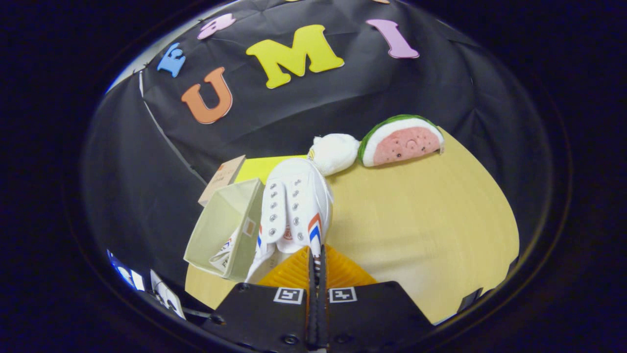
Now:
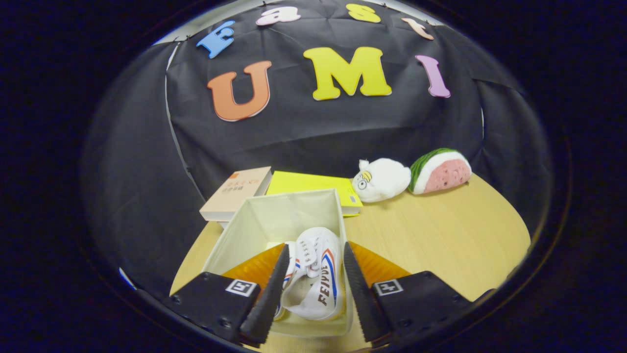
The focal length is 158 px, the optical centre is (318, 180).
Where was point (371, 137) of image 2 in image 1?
[331, 110]
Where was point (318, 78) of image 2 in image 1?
[266, 69]
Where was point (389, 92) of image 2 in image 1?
[341, 63]
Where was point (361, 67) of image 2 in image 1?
[304, 47]
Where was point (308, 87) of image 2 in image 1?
[261, 79]
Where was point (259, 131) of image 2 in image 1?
[233, 126]
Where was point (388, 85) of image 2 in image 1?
[338, 57]
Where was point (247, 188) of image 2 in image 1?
[226, 177]
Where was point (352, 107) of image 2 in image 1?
[307, 86]
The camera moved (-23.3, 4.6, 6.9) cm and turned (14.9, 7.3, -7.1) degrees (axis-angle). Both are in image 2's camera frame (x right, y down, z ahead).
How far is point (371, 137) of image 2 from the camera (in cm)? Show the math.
In image 1: (331, 110)
Lens distortion: too large to triangulate
Depth by eye: about 66.3 cm
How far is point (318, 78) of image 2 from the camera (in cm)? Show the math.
In image 1: (266, 69)
Lens distortion: too large to triangulate
Depth by eye: about 52.3 cm
